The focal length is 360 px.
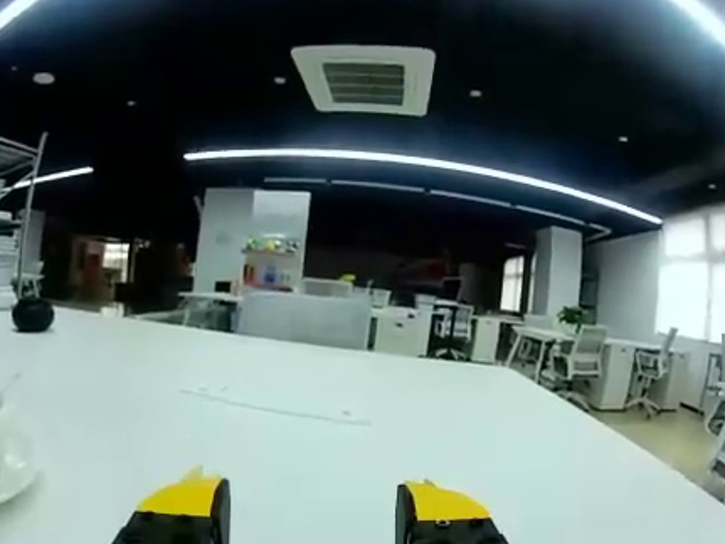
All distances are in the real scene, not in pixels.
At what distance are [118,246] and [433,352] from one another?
4.98m

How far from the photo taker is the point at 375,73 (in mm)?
2239

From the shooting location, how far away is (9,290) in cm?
89.1

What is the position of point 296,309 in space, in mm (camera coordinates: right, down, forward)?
(-227, 128, 1212)

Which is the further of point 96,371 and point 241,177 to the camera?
point 241,177

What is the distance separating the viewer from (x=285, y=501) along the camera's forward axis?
0.26 meters

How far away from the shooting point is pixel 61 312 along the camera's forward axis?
99.1 centimetres

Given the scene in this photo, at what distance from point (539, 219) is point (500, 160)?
2486 millimetres

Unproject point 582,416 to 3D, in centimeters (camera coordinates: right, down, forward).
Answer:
(48.1, 28.0, 60.1)

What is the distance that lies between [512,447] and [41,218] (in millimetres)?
6419

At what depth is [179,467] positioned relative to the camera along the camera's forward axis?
0.885ft

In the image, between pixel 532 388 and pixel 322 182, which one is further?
pixel 322 182

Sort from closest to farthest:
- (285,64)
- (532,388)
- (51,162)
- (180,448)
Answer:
(180,448)
(532,388)
(285,64)
(51,162)

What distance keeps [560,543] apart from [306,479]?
258 mm

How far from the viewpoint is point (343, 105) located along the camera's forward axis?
276.5cm

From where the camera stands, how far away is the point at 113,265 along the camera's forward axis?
4466mm

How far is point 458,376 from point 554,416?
315 mm

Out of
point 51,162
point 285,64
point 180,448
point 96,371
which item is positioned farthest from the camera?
point 51,162

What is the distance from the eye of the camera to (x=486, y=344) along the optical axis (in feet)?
17.07

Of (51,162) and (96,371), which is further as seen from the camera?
(51,162)

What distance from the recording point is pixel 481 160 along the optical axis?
368.3cm

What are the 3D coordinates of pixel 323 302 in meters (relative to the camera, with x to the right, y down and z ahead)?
(-0.134, 0.105, 1.225)

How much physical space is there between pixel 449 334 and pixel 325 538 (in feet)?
15.84
